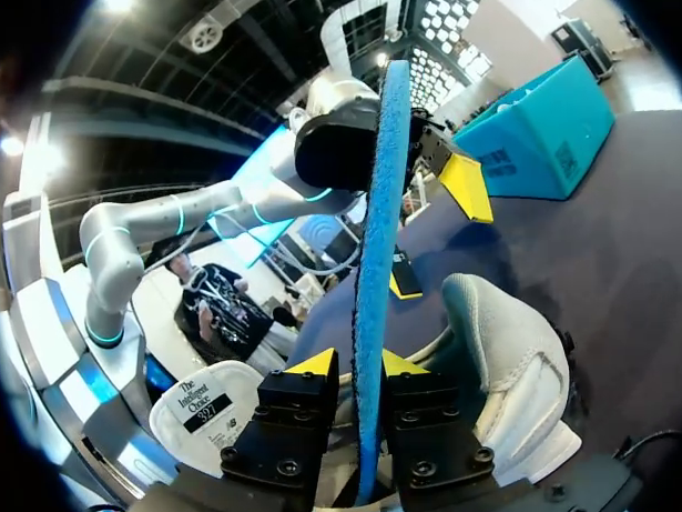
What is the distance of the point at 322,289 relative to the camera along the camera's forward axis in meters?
4.54

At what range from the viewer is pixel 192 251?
3657 mm

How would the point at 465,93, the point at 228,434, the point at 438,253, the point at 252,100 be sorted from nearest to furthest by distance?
the point at 228,434, the point at 438,253, the point at 252,100, the point at 465,93

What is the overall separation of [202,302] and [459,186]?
5.476 ft

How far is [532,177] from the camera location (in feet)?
0.77

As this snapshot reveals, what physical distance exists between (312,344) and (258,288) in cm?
369.0

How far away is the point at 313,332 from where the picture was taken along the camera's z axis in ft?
2.05

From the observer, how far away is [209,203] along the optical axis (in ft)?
1.75

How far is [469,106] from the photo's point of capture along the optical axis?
5056mm

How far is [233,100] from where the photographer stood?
404.5cm

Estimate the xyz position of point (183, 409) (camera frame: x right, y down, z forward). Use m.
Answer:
(-0.092, 0.084, 0.088)

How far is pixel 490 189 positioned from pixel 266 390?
484 millimetres

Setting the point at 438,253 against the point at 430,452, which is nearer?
the point at 430,452

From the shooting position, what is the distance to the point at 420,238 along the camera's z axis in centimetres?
56.5

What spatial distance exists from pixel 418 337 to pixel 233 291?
1513 mm

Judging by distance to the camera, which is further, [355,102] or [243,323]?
[243,323]

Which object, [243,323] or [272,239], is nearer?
[243,323]

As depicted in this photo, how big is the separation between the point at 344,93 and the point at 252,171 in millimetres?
1664

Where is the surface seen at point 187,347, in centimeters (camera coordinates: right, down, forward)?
(-203.3, 115.5, 241.3)

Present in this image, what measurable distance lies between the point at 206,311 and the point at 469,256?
155.9 cm

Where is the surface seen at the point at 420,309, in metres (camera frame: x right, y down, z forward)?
(0.114, 0.076, 0.314)

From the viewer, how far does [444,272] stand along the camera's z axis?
0.34 m

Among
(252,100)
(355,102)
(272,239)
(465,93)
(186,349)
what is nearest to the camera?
(355,102)
